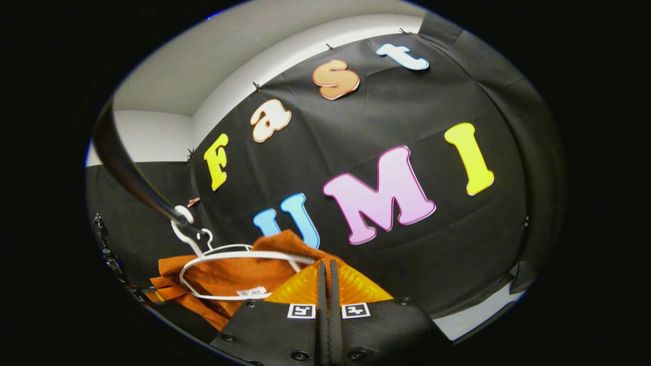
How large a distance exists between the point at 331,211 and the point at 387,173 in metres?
0.248

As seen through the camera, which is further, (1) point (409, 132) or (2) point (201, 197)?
(2) point (201, 197)

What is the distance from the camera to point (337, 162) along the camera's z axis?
57.6 centimetres

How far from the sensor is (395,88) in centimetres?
48.3

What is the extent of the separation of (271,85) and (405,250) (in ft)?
3.594

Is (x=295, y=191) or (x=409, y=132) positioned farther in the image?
(x=295, y=191)

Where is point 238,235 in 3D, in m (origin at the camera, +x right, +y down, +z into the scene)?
(-0.473, 0.294, 0.751)

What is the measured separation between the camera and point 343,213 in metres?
0.563

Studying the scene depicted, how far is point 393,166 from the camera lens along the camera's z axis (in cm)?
51.6

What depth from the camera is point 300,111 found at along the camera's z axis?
623 millimetres

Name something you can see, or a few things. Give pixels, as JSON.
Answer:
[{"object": "rail", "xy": [132, 178]}, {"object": "hanger", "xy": [234, 255]}]

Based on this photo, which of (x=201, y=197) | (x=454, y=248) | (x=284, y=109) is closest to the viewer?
(x=454, y=248)

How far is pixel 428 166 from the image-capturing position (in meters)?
0.478

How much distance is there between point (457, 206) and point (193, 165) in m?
1.551

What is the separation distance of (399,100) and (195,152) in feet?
4.339

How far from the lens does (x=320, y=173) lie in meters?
0.595

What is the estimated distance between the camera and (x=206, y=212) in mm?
828

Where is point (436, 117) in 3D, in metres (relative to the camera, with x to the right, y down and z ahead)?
(0.402, -0.290, 0.442)
